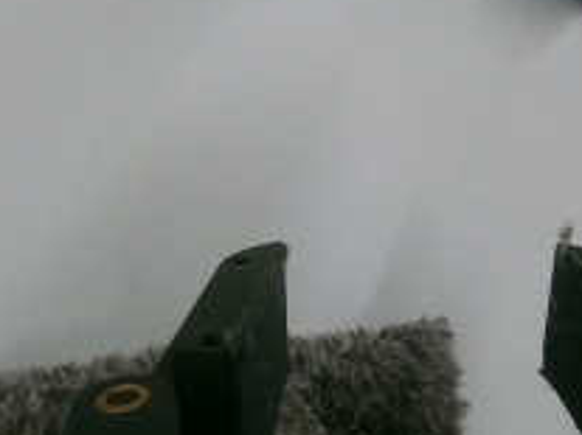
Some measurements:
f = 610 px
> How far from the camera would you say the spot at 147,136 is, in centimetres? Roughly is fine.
19 cm
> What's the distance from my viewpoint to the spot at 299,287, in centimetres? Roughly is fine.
18 cm
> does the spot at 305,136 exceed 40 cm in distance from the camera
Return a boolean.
False
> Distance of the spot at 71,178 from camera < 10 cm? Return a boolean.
False
